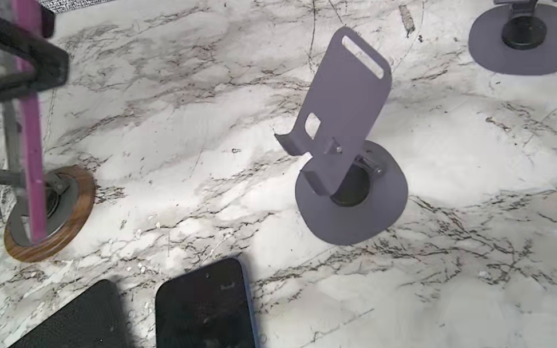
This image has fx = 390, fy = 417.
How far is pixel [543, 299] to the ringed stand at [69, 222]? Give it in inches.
Straight-line distance, pixel [543, 299] to the ringed stand at [69, 222]: 14.9 in.
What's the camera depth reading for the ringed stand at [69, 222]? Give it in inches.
The ringed stand at [69, 222] is at a depth of 14.4 in.
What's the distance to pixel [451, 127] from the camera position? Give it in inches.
Pixel [451, 127] sits 11.9 in from the camera.
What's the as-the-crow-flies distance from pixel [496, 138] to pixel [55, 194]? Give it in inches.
The estimated distance from pixel [55, 194] to pixel [496, 138] is 15.6 in.
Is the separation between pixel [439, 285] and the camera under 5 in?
no
